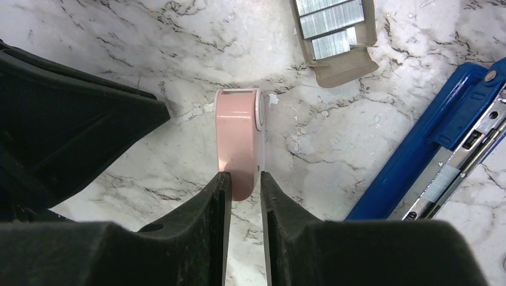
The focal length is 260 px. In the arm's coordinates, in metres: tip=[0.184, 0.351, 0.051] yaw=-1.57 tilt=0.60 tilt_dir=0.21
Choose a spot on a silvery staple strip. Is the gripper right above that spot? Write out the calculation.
Silvery staple strip: at (343, 15)
Where the gripper would land: (245, 176)
Error right in the image ≈ 0.052 m
Error up in the image ≈ 0.089 m
Image right, in the arm's axes = (cos(yaw), sin(yaw)) = (cos(-1.57), sin(-1.57)) = (0.001, -1.000)
Image up, in the arm's axes = (-sin(yaw), cos(yaw)) = (1.000, 0.001)
Move = error right * image right + error up * image up = 0.052 * (0.001, -1.000) + 0.089 * (1.000, 0.001) = (0.089, -0.052) m
Target = tip + move = (0.184, 0.351) + (0.089, -0.052) = (0.273, 0.299) m
Length of the move = sqrt(0.089^2 + (-0.052)^2) = 0.103 m
Lined up (within 0.02 m)? 0.103 >= 0.02, so no
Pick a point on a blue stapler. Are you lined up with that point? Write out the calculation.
Blue stapler: at (456, 134)
Where the gripper would land: (245, 176)
Error right in the image ≈ 0.114 m
Error up in the image ≈ 0.026 m
Image right, in the arm's axes = (cos(yaw), sin(yaw)) = (cos(-1.57), sin(-1.57)) = (0.001, -1.000)
Image up, in the arm's axes = (-sin(yaw), cos(yaw)) = (1.000, 0.001)
Move = error right * image right + error up * image up = 0.114 * (0.001, -1.000) + 0.026 * (1.000, 0.001) = (0.026, -0.114) m
Target = tip + move = (0.184, 0.351) + (0.026, -0.114) = (0.210, 0.237) m
Length of the move = sqrt(0.026^2 + (-0.114)^2) = 0.117 m
Lined up (within 0.02 m)? 0.117 >= 0.02, so no
